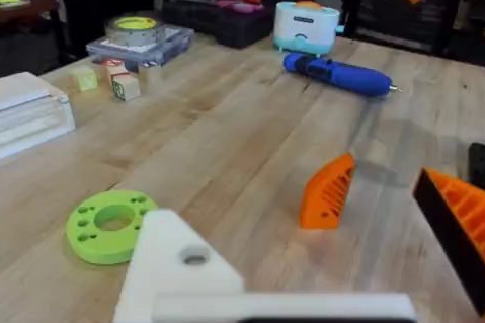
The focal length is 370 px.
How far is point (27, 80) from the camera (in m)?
0.519
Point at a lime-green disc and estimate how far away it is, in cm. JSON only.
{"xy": [103, 246], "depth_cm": 33.5}
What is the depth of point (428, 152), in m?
0.532
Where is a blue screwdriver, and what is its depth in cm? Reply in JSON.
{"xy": [360, 80], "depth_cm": 64.8}
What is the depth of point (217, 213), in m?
0.404
